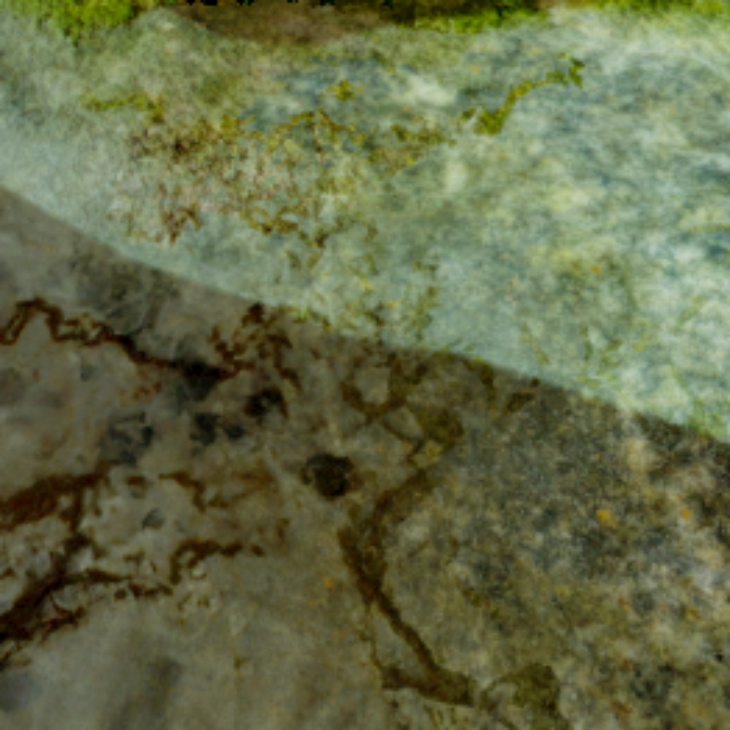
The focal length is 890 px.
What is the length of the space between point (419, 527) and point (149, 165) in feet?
7.58

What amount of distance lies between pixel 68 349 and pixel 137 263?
0.53m

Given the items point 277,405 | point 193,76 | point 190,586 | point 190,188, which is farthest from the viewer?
point 193,76

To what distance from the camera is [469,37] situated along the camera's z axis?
512 centimetres

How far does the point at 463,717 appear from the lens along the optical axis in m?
3.35

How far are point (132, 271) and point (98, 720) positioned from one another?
1.87m

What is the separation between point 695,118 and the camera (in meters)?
4.63

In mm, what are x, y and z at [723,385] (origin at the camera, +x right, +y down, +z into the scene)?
(1427, 38, 3766)

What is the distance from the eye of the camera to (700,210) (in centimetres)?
427

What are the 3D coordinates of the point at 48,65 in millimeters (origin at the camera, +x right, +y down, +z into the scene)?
(-1846, -1747, 4854)

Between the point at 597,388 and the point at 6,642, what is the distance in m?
2.50

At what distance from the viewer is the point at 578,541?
3.57 meters

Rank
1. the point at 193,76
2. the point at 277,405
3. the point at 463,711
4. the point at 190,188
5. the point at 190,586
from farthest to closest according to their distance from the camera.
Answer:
the point at 193,76 > the point at 190,188 > the point at 277,405 > the point at 190,586 > the point at 463,711

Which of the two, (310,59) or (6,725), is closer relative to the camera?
(6,725)

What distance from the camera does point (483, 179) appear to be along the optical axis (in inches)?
178

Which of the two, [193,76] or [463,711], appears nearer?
[463,711]

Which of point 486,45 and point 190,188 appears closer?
point 190,188

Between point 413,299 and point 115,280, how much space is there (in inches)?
56.4

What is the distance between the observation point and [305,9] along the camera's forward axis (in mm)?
5261

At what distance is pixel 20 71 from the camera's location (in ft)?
15.8

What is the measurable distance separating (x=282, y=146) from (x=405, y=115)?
713 mm

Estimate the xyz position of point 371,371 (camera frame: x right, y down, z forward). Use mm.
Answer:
(23, -9, 4023)

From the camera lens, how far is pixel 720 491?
3.56 m
